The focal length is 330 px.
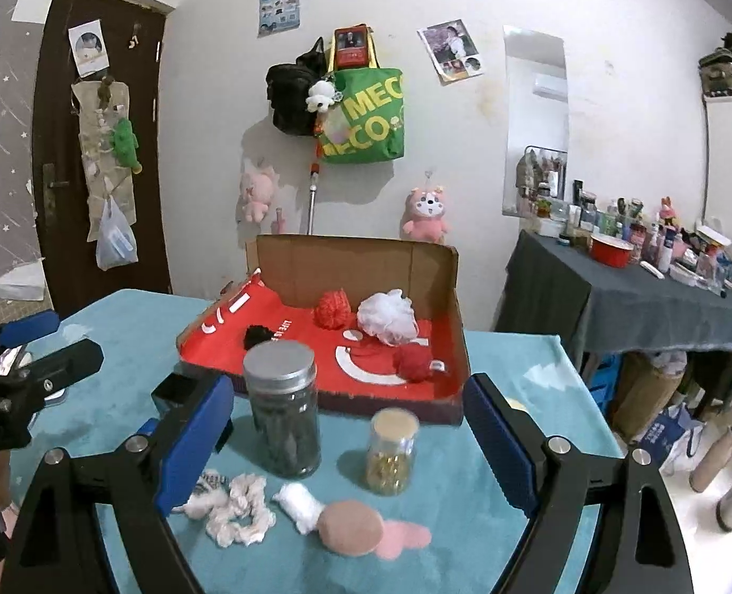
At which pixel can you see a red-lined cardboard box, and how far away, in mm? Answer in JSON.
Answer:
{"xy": [460, 332], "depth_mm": 405}

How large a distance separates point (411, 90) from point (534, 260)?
84.3 cm

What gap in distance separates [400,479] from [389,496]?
0.023m

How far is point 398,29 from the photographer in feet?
3.419

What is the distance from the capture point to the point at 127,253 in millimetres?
1155

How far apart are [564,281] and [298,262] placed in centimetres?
75.6

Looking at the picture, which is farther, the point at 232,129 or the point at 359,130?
the point at 232,129

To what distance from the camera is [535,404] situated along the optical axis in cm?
36.9

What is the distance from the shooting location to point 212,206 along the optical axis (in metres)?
1.489

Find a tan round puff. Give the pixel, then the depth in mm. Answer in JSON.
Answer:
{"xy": [351, 527], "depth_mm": 213}

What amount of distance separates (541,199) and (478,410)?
139.3 centimetres

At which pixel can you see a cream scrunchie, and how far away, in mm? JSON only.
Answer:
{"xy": [240, 509], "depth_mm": 216}

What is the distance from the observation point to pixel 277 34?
1104mm

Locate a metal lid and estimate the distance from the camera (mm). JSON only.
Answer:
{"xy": [279, 363], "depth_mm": 238}

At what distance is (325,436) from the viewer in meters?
0.328

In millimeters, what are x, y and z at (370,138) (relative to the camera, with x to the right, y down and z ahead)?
(21, -572, 1084)

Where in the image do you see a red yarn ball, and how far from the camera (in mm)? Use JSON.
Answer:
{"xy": [333, 308], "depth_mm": 516}

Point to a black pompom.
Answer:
[257,335]

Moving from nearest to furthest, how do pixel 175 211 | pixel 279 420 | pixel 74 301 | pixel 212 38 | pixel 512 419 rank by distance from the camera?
pixel 512 419 → pixel 279 420 → pixel 74 301 → pixel 212 38 → pixel 175 211

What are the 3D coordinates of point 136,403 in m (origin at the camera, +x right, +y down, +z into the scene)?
(-0.291, 0.140, 0.327)

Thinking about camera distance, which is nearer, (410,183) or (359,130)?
(359,130)

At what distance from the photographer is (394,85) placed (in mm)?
1016

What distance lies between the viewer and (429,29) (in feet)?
3.351
